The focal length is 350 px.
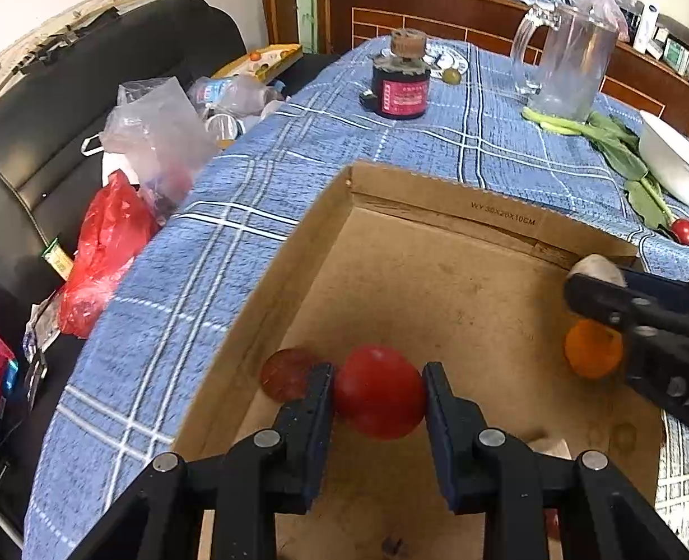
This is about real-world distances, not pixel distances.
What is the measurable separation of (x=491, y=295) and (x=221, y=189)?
20.5cm

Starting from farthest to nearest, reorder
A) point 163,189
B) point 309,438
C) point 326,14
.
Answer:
point 326,14
point 163,189
point 309,438

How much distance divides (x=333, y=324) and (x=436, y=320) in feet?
0.185

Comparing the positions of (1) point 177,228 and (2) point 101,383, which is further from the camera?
(1) point 177,228

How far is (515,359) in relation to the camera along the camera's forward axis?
0.167 meters

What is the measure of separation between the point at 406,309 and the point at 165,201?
0.560m

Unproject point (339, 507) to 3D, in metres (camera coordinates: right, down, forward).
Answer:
(-0.005, 0.101, 0.130)

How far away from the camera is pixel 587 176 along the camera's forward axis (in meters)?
0.254

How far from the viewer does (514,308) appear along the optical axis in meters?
0.185

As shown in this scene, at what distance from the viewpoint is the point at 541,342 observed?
0.171m

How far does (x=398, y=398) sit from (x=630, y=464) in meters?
0.139

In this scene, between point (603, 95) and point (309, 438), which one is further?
point (603, 95)

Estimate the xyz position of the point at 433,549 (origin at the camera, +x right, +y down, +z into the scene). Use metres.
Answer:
(0.036, 0.119, 0.114)

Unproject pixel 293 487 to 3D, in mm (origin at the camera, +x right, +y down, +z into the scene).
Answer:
(-12, 44, 64)

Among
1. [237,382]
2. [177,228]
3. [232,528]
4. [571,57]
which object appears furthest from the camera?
[571,57]

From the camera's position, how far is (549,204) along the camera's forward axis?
212 millimetres

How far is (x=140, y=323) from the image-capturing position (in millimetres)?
180

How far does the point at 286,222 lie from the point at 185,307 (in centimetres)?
8.7

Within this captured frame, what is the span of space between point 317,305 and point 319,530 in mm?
119

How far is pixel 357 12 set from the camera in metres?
0.849

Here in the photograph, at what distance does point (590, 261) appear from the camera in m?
0.136

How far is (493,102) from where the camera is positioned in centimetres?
34.2

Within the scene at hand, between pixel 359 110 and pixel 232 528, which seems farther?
pixel 359 110
